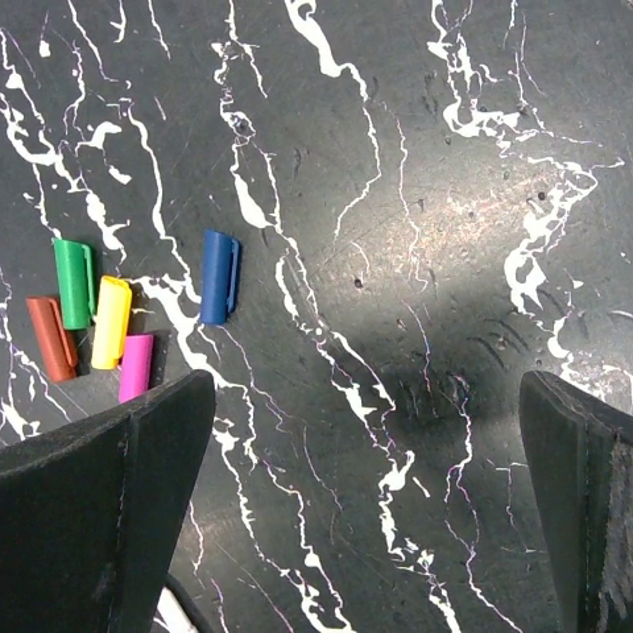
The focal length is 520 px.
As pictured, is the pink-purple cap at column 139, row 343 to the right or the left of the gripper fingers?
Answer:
Left.
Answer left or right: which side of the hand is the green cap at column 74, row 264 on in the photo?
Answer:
Left.
